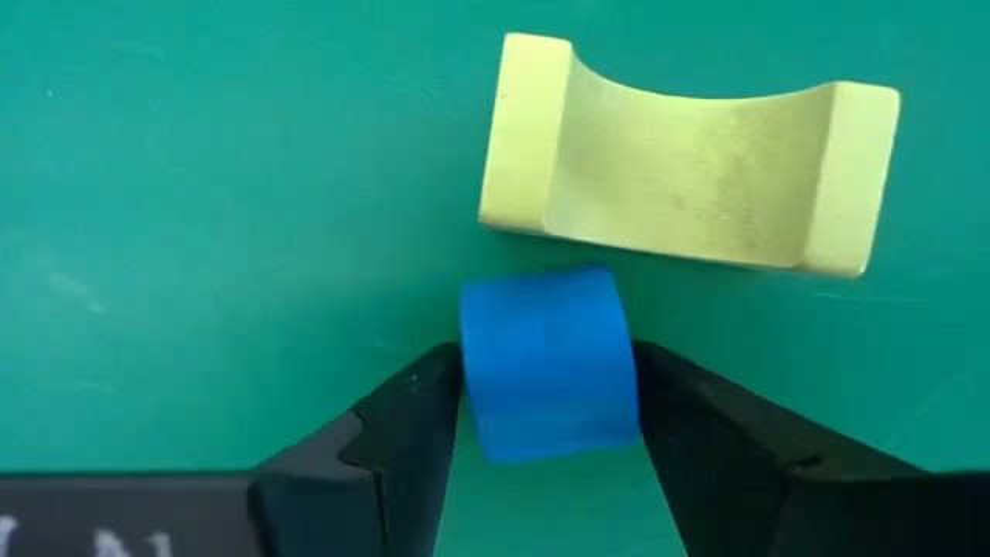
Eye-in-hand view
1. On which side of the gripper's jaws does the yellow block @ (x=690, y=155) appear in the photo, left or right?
right
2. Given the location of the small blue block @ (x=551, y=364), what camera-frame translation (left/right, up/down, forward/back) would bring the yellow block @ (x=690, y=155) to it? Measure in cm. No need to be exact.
3 centimetres to the left, 4 centimetres down, 1 centimetre back
